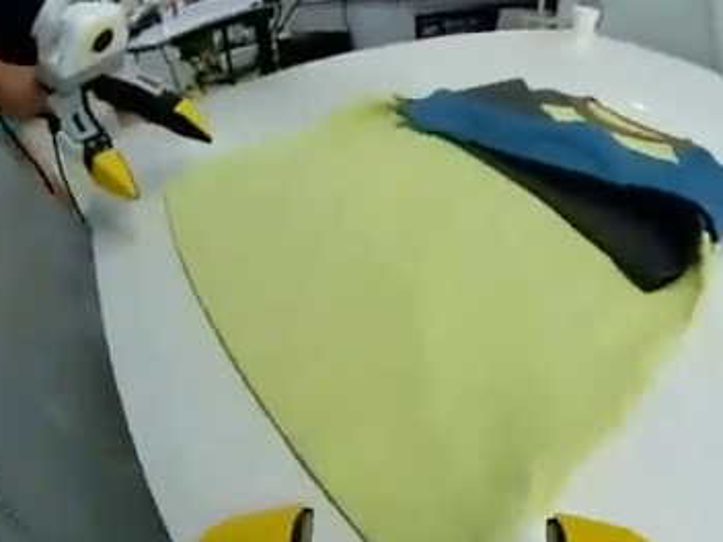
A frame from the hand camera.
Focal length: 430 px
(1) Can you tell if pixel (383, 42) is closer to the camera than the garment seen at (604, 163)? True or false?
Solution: false
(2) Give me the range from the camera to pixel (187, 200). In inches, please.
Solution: 12.9 inches
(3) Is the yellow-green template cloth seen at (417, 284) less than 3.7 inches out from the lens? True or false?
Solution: false
